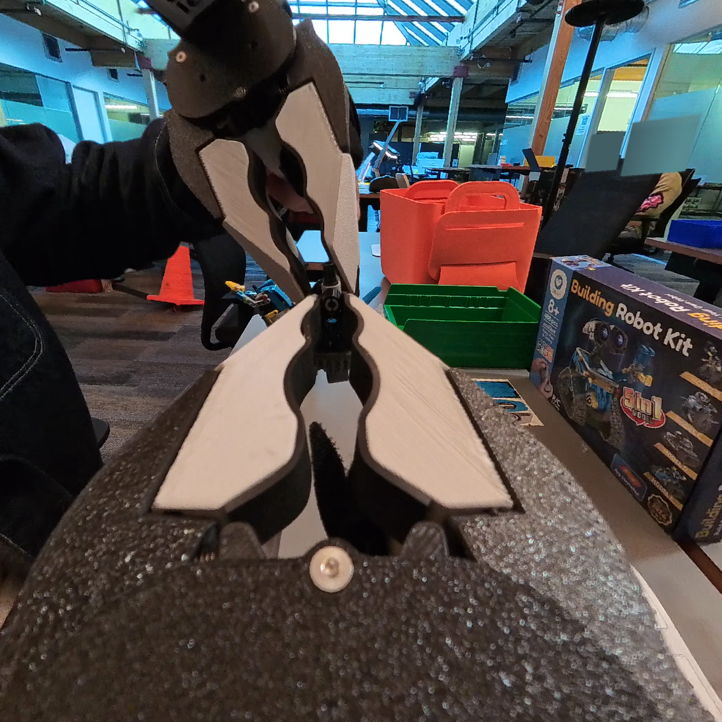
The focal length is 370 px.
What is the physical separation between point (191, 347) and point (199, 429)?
2.25 metres

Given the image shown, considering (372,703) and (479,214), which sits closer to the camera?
(372,703)

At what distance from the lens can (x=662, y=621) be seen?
13.41 inches

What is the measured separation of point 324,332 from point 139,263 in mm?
379

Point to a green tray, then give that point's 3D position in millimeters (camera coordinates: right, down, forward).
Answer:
(465, 324), at (183, -68, 663)

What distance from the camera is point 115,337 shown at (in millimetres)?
2157

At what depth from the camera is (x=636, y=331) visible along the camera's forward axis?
17.11 inches

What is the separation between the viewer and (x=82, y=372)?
181.5 cm

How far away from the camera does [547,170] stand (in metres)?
2.96

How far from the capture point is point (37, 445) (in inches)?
13.15

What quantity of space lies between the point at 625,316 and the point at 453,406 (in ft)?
1.53

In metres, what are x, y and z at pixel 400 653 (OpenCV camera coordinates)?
(0.004, 0.035, 0.047)

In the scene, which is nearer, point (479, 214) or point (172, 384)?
point (479, 214)

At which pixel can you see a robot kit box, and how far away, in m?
(654, 376), 0.419 m

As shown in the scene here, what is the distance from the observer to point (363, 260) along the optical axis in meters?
1.41

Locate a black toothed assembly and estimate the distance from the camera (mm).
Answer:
(330, 341), 141 mm

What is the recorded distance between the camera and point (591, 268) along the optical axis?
534mm

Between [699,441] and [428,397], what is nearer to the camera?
[428,397]

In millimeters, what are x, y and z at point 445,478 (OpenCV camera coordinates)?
(15, 21, 71)

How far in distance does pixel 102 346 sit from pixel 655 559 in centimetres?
249.4
